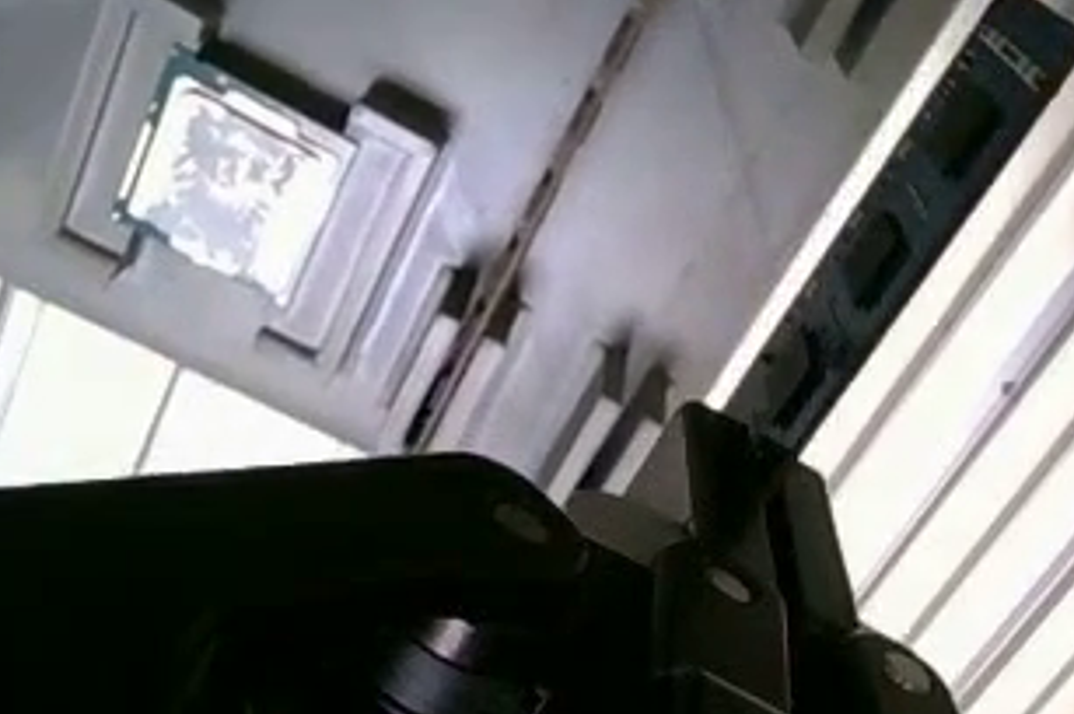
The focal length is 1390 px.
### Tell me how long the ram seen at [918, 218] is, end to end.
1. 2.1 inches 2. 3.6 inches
1

